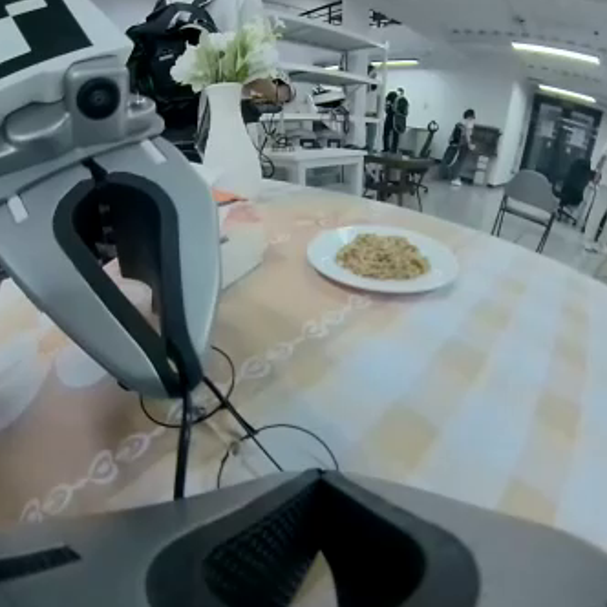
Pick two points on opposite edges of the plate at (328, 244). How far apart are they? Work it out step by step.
Real size ≈ 15.3 cm
Edge pixels: (307, 252), (458, 266)
Size in the image = √((458 - 307)² + (266 - 252)²) = 152 px
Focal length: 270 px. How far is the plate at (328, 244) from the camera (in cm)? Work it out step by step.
Depth = focal length × real size / size in the image = 270 × 15.3 / 152 = 27.2 cm
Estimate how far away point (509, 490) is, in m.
0.108
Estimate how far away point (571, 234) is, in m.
3.058
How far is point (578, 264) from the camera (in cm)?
228.8
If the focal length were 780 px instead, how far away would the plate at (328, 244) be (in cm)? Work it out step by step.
Depth = focal length × real size / size in the image = 780 × 15.3 / 152 = 78.5 cm
